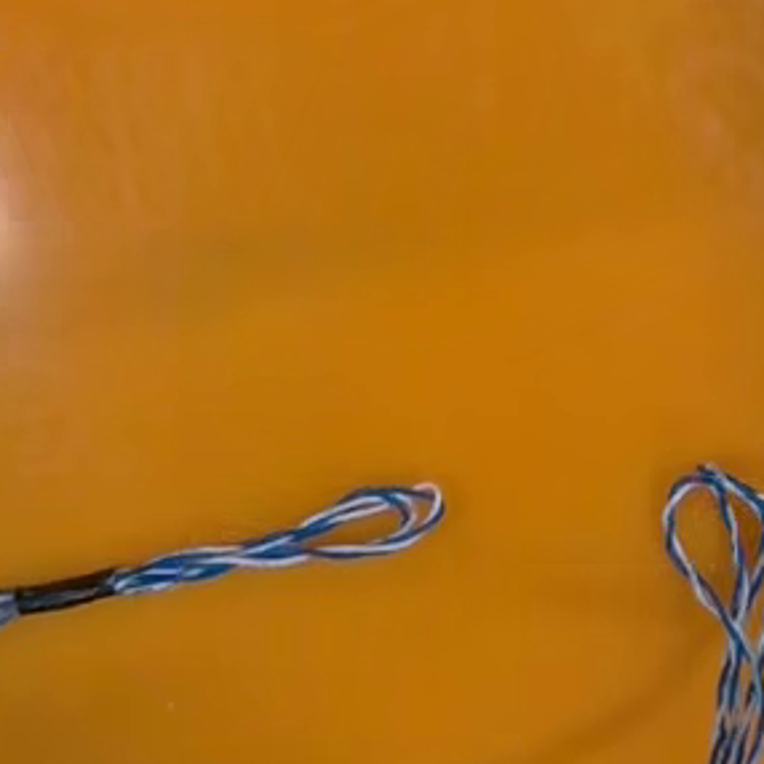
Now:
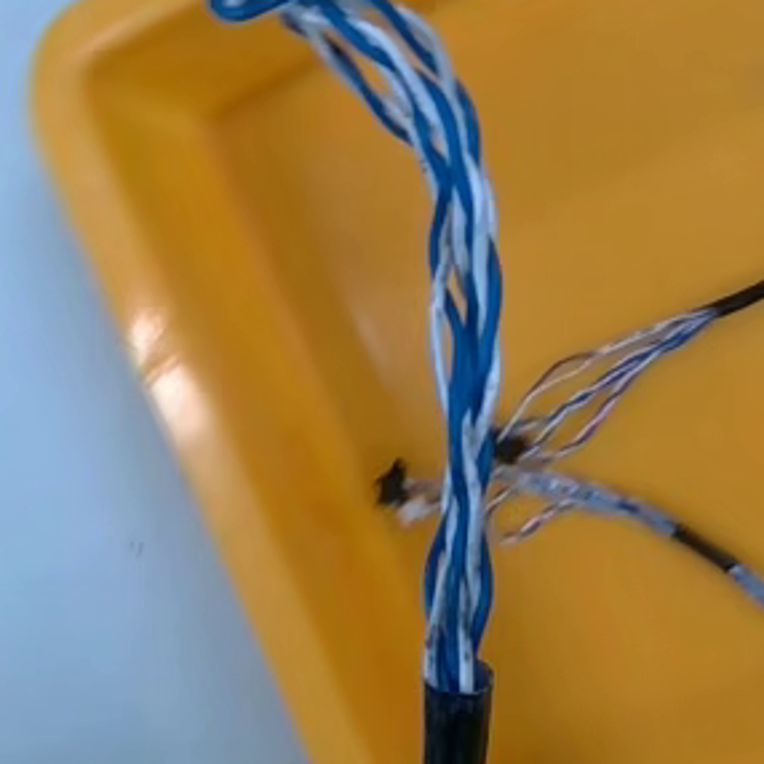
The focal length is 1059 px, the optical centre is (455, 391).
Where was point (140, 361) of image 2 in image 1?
out of view
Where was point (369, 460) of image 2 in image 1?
out of view
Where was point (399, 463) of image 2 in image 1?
out of view
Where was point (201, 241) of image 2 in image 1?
out of view
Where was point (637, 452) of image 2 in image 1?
out of view
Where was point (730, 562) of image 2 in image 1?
out of view
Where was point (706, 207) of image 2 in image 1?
[32, 448]
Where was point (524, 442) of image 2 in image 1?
out of view
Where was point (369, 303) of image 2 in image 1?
out of view
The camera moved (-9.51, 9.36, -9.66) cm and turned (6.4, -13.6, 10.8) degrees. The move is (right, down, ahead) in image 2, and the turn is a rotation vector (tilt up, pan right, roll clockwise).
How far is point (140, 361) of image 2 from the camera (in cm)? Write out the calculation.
In image 1: out of view, so can't triangulate
Depth ≈ 26.4 cm
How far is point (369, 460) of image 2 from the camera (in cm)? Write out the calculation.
In image 1: out of view, so can't triangulate
Depth ≈ 32.3 cm
